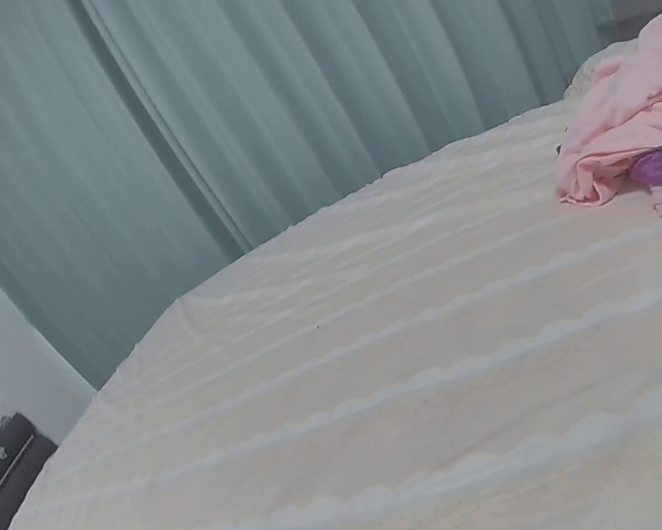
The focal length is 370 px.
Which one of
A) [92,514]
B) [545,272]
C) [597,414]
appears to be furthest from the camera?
[92,514]

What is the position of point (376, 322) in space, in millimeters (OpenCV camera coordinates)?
(39, 49, 326)

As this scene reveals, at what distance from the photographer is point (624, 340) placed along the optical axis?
0.150m

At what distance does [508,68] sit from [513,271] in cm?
118.3

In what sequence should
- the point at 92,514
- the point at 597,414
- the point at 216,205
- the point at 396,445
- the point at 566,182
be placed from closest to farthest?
the point at 597,414, the point at 396,445, the point at 566,182, the point at 92,514, the point at 216,205

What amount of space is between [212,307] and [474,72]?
1.081m

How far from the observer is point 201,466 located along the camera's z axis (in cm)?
29.0

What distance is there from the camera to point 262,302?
24.09 inches

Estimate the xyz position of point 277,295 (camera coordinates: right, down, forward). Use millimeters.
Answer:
(-83, 46, 596)

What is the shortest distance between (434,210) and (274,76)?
3.441ft

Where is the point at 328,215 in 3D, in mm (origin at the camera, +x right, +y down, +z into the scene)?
(-7, -126, 990)

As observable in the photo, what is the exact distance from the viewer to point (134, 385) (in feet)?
2.383

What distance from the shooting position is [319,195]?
1.451m

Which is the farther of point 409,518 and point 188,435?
point 188,435

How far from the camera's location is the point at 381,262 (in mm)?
452

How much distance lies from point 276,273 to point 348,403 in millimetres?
518

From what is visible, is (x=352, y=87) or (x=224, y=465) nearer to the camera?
(x=224, y=465)

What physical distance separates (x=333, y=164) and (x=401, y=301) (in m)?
1.136

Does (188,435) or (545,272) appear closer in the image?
(545,272)

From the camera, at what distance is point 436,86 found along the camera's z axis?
121.8cm

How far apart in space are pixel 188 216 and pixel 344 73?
813 millimetres

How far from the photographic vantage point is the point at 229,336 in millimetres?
565

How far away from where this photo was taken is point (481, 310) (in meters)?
0.248
